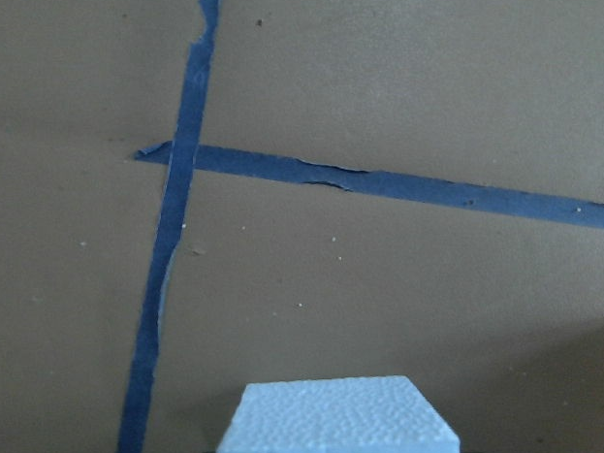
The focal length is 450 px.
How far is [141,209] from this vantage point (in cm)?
17.6

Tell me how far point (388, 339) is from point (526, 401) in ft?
0.18

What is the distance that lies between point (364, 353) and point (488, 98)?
0.11 meters

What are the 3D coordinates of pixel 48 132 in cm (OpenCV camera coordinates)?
(-10.1, -3.7, 17.8)

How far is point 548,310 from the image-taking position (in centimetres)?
17.0

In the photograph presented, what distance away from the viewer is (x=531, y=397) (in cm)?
16.8

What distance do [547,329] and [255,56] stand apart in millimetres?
155

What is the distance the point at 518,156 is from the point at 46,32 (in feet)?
0.64

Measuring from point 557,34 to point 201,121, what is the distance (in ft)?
0.48

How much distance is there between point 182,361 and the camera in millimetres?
171

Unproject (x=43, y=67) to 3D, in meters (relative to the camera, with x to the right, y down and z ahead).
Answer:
(-0.105, -0.064, 0.180)

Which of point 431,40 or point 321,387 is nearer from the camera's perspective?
point 321,387

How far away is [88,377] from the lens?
6.72 inches

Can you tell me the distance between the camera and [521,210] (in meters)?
0.17

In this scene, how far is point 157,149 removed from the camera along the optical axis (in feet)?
0.58

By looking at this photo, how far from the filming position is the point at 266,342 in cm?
17.0

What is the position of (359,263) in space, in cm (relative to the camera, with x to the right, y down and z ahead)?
(2.2, 1.4, 17.2)

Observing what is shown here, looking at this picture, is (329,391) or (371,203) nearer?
(329,391)

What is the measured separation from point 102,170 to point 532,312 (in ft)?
0.57

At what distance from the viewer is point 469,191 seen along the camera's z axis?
174 mm
